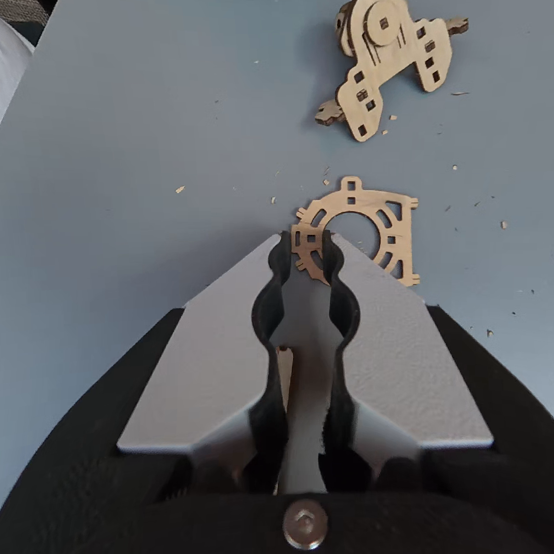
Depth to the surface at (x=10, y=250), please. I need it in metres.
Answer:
~0.168 m
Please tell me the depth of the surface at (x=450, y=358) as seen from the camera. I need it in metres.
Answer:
~0.077 m
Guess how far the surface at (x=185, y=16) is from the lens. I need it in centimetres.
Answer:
~17.3 cm
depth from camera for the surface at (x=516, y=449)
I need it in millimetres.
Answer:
~60 mm
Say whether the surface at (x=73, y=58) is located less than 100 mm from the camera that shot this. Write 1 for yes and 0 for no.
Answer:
0
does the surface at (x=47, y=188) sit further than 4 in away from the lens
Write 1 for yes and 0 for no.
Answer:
1
